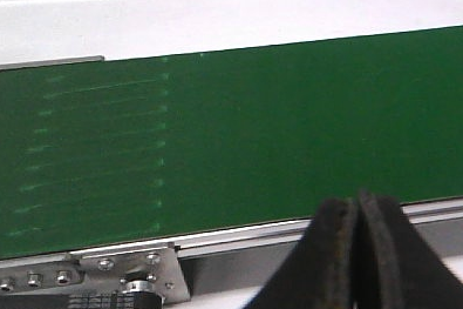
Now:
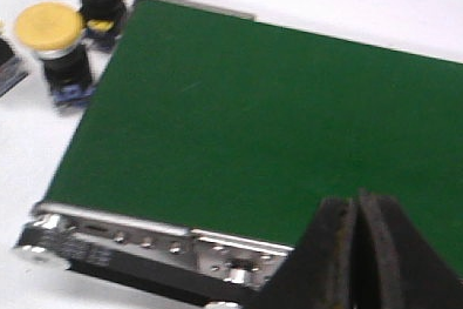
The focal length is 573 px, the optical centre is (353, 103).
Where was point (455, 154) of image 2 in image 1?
[313, 116]
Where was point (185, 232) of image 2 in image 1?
[66, 256]
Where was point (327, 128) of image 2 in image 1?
[190, 130]
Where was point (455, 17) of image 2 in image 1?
[309, 16]
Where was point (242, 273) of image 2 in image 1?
[138, 283]
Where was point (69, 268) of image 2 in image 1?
out of view
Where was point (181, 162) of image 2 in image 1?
[52, 199]
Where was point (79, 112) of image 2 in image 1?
out of view
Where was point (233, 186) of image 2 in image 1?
[107, 203]
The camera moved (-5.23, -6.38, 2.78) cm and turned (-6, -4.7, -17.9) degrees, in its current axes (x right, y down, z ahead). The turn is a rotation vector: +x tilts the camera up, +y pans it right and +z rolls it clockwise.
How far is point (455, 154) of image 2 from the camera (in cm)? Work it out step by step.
Same point in image 1: (313, 116)
Lens distortion: small
Corrected for the turn = (313, 116) rotated by (6, 4.7, 17.9) degrees = (367, 51)
Disparity in y = 51 - 154 = -103 px
Pixels from centre = 51 - 103 = -52 px
Depth = (focal length · move down - pixels from centre · move ahead) / disparity = (573 · (-6.38) - (-52) · 2.78) / (-103) = (-3655.74 - (-144.56)) / (-103) = -3511.18 / (-103) = 34.1 cm
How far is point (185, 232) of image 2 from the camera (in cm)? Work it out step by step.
Same point in image 1: (66, 256)
Lens distortion: small
Corrected for the turn = (66, 256) rotated by (6, 4.7, 17.9) degrees = (104, 107)
Disparity in y = 107 - 232 = -125 px
Pixels from centre = 107 - 103 = 4 px
Depth = (focal length · move down - pixels from centre · move ahead) / disparity = (573 · (-6.38) - 4 · 2.78) / (-125) = (-3655.74 - 11.12) / (-125) = -3666.86 / (-125) = 29.3 cm
